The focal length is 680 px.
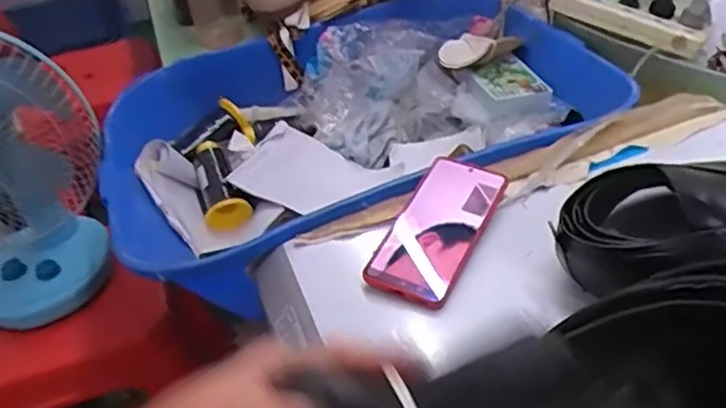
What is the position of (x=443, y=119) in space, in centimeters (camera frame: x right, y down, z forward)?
(11.8, -12.4, 99.4)

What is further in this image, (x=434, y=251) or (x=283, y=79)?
(x=283, y=79)

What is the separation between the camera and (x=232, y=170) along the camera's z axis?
0.95 m

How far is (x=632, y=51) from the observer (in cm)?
95.7

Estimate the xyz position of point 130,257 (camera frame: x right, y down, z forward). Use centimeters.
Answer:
(-23.9, 5.5, 71.2)

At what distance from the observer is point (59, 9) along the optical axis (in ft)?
7.97

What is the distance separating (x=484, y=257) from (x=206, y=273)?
276mm

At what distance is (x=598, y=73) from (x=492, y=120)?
148 mm

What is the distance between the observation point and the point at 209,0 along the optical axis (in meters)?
1.16

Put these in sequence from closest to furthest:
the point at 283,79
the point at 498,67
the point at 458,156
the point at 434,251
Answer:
the point at 434,251, the point at 458,156, the point at 498,67, the point at 283,79

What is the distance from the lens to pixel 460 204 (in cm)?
64.9

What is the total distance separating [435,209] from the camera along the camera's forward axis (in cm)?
64.6

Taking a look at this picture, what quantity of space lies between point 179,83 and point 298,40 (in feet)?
0.63

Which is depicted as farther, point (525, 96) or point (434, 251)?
point (525, 96)

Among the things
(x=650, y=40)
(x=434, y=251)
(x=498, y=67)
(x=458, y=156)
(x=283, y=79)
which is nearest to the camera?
(x=434, y=251)

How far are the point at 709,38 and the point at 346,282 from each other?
64.6 cm

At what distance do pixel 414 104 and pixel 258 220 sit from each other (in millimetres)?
288

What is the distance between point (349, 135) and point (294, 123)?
13.5cm

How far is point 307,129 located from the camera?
1.04 metres

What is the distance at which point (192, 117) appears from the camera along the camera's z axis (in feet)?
3.43

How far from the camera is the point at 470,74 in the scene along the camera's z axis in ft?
3.14

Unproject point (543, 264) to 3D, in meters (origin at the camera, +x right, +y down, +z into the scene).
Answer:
(0.165, 0.055, 0.619)

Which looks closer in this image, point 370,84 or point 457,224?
point 457,224
